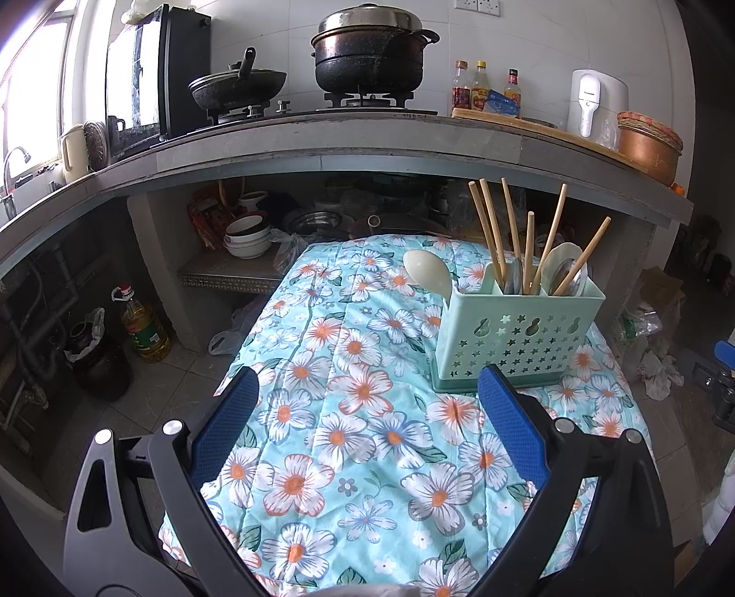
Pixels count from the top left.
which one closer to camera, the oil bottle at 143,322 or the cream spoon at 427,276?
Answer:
cream spoon
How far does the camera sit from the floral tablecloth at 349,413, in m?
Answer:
0.29
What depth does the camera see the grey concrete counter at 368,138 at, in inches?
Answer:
18
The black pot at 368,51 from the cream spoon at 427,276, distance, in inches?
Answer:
21
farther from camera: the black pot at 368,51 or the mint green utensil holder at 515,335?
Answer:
black pot
